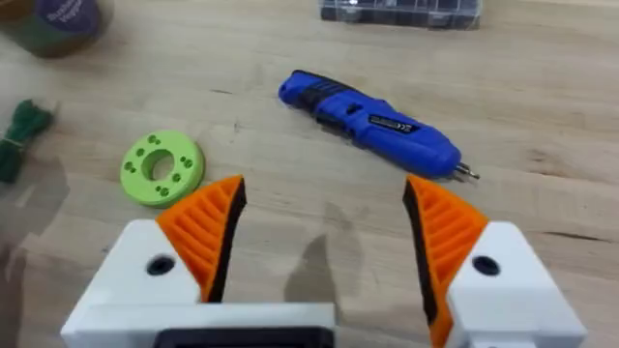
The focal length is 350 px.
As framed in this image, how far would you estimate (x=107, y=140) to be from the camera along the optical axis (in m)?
0.353

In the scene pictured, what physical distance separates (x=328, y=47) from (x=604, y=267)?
30.3cm

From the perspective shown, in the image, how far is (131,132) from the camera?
13.86 inches

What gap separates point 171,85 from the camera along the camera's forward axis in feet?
1.190

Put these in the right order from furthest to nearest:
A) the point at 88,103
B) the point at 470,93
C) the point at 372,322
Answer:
the point at 88,103
the point at 470,93
the point at 372,322

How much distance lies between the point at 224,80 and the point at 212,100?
0.024 m

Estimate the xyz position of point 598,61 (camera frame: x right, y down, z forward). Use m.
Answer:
(0.261, -0.099, 0.324)

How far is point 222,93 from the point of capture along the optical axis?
354 millimetres

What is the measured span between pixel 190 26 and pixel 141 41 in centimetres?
5.6

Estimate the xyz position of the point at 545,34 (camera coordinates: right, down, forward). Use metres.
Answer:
(0.221, -0.129, 0.337)

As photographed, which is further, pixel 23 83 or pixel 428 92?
pixel 23 83

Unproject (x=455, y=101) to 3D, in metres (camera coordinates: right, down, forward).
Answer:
(0.131, -0.063, 0.327)

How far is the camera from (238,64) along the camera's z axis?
0.362 meters

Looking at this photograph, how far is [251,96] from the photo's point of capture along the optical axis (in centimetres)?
34.8

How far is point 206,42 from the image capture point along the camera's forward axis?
38.1 centimetres

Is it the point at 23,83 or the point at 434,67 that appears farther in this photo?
the point at 23,83

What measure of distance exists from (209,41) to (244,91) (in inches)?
3.20

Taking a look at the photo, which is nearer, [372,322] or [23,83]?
[372,322]

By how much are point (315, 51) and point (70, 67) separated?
0.875ft

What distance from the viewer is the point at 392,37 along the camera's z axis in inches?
13.91

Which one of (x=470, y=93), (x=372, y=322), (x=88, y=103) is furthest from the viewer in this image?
(x=88, y=103)

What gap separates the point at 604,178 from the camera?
29.2 cm

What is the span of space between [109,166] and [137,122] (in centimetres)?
5.1
